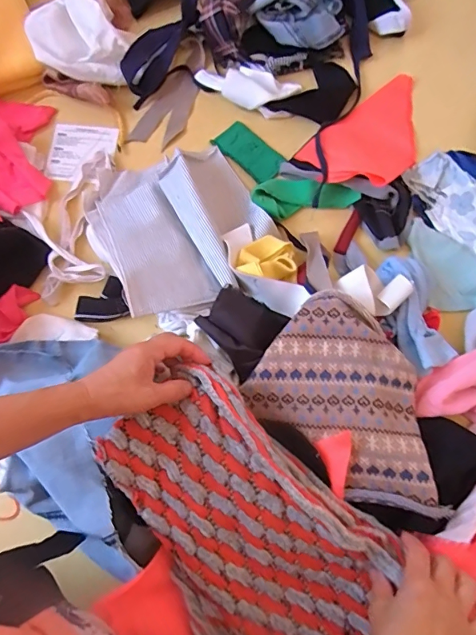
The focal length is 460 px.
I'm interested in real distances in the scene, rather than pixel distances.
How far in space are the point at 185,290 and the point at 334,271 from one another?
7.57 inches

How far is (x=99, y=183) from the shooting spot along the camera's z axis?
2.047 ft

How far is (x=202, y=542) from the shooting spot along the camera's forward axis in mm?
456

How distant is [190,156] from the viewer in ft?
2.020

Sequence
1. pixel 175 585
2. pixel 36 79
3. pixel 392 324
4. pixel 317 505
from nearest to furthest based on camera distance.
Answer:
pixel 317 505, pixel 175 585, pixel 392 324, pixel 36 79

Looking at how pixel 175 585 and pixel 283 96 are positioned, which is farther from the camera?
pixel 283 96

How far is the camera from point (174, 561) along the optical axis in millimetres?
467

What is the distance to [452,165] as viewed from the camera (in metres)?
0.616

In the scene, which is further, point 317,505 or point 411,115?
point 411,115

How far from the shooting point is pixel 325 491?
46.2 centimetres

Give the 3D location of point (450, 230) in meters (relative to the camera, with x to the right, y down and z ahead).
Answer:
(0.274, -0.113, 0.591)

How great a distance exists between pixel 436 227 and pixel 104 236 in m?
0.424

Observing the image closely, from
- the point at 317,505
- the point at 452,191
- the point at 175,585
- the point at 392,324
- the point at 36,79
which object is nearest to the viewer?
the point at 317,505

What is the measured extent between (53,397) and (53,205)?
34.2 cm

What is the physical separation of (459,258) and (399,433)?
0.253 metres

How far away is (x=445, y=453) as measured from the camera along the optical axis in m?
0.491

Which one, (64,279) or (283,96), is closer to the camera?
(64,279)

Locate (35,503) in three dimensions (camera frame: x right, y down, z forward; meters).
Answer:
(-0.219, 0.200, 0.493)

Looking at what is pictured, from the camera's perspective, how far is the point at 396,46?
68.3 cm

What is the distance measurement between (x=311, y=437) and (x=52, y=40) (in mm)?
666

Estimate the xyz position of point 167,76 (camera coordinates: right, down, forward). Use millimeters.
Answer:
(-105, -357, 678)

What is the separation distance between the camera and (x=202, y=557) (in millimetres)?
454

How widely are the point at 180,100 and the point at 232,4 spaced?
13.9 centimetres
